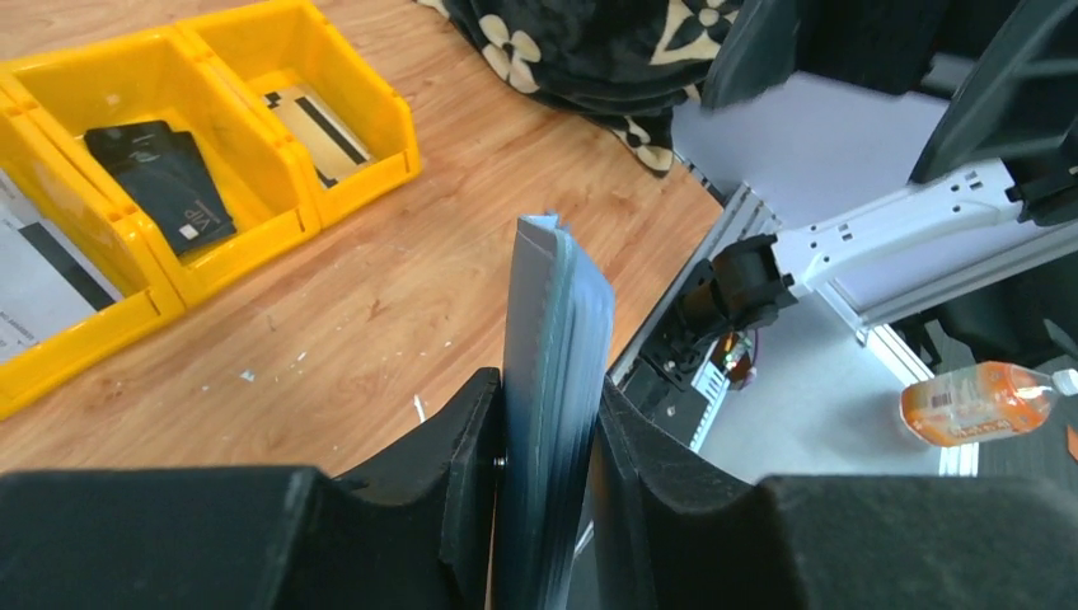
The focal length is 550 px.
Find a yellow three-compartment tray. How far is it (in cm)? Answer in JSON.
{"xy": [188, 73], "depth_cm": 41.9}
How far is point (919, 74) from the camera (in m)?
0.189
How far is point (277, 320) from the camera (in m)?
0.442
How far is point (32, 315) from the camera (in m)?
0.358
